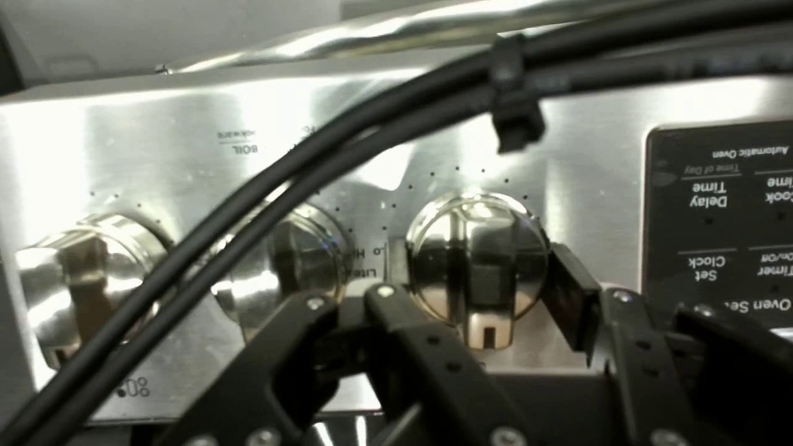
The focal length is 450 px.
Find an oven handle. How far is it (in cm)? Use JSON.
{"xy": [371, 37], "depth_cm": 25.3}
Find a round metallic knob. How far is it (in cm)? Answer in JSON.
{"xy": [489, 266], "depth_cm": 14.2}
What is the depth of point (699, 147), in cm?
15.8
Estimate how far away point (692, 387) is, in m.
0.118
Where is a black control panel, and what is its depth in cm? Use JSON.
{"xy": [718, 223], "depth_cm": 16.5}
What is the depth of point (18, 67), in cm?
112.0
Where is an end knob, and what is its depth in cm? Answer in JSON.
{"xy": [87, 284], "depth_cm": 15.5}
